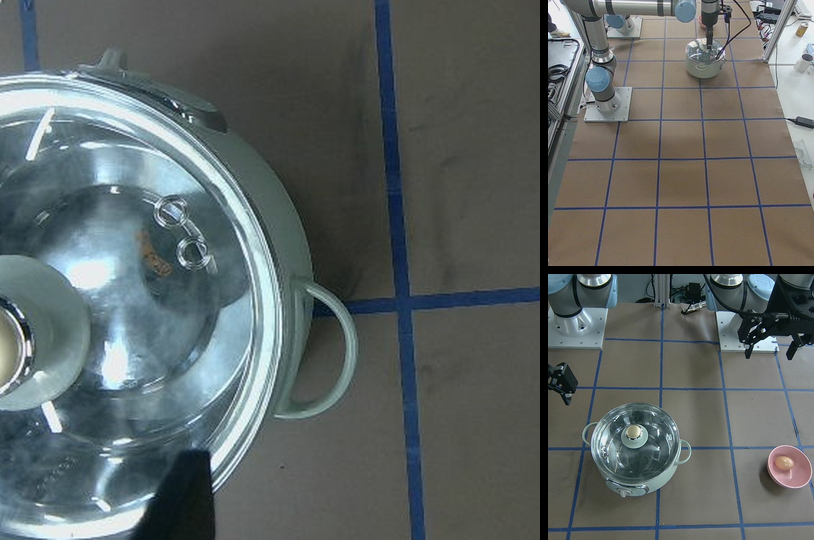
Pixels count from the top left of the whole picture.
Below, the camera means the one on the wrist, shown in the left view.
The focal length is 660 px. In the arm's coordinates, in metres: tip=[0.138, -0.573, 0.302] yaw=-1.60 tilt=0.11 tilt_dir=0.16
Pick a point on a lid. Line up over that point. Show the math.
Lid: pixel (86, 202)
Going straight down, the gripper lands at: (388, 306)
Gap right in the picture ≈ -0.168 m
Gap up in the picture ≈ 0.071 m
Picture right, in the arm's axes = (cos(yaw), sin(yaw)) = (cos(-1.60), sin(-1.60)) = (-0.029, -1.000)
Picture up, in the arm's axes = (-sin(yaw), cos(yaw)) = (1.000, -0.029)
Move = gap right * picture right + gap up * picture up = -0.168 * (-0.029, -1.000) + 0.071 * (1.000, -0.029) = (0.076, 0.166) m
New position = tip + move = (0.138, -0.573) + (0.076, 0.166) = (0.214, -0.407) m
Distance to move = sqrt(0.076^2 + 0.166^2) = 0.183 m
Lined up to begin with (within 0.02 m)? 0.183 >= 0.02, so no
